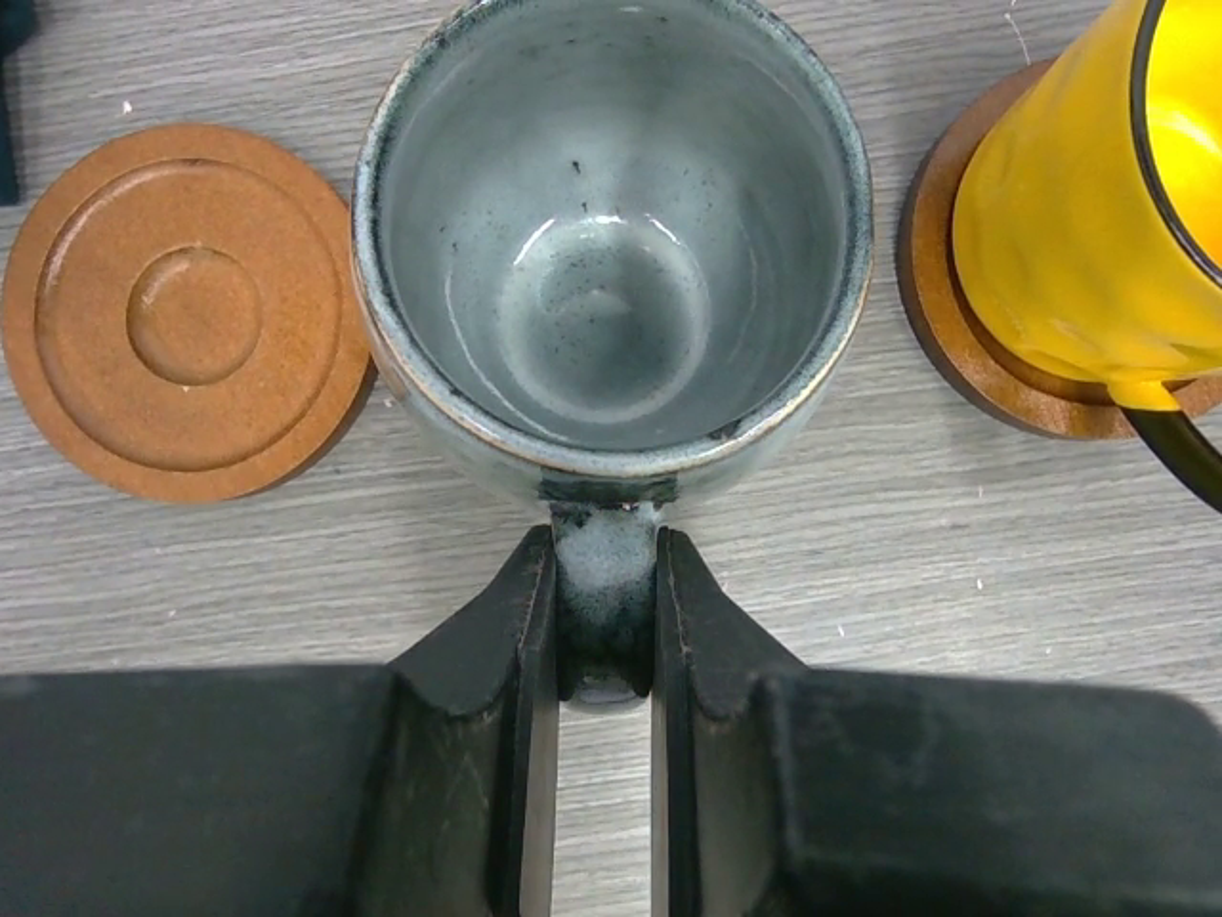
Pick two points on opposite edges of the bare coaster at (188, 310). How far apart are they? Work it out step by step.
Real size ≈ 10.8 cm
Edge pixels: (152, 131), (208, 499)
Size in the image = √((208 − 152)² + (499 − 131)²) = 372 px
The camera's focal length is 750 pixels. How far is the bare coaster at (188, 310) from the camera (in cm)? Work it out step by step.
Depth = focal length × real size ÷ size in the image = 750 × 10.8 ÷ 372 = 21.8 cm
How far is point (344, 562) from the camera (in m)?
0.222
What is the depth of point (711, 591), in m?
0.109
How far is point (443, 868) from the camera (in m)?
0.063
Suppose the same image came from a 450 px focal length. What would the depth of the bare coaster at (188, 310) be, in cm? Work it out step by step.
Depth = focal length × real size ÷ size in the image = 450 × 10.8 ÷ 372 = 13.1 cm
